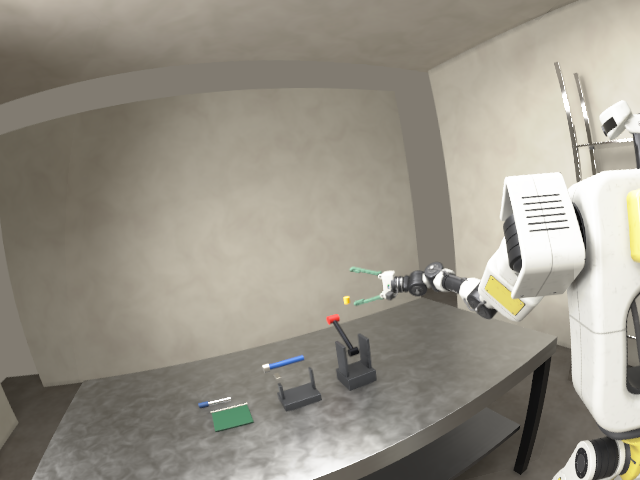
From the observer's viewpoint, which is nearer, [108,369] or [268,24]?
[268,24]

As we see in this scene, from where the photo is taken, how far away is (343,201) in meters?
3.943

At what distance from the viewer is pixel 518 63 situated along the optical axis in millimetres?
2257

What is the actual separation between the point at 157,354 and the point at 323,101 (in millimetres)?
3586

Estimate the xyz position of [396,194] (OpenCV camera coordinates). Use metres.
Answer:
(1.026, -0.610, 4.240)

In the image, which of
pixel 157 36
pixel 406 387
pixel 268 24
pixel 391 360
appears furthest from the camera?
pixel 268 24

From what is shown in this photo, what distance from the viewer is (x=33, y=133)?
8.107ft

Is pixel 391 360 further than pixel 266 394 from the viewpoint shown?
Yes

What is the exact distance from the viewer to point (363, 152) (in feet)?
13.183

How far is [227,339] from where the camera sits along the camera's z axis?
3479mm

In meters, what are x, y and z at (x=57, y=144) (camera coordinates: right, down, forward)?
(-2.861, -1.041, 2.614)

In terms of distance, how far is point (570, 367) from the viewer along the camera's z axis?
71.97 inches

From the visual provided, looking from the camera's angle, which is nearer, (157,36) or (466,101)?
(157,36)

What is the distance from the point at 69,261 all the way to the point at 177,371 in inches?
96.07

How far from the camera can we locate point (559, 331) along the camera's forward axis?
7.738 ft

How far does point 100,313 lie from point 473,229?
418.4cm

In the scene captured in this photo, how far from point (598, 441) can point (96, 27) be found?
9.736 ft

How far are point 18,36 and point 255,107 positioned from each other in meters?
2.634

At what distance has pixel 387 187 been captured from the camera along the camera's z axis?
418.0 centimetres

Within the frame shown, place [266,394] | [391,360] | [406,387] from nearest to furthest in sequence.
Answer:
[406,387], [266,394], [391,360]

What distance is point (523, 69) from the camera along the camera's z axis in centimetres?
223.1

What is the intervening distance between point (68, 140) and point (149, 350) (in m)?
2.502

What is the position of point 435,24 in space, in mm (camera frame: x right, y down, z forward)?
(988, -1843, 2227)
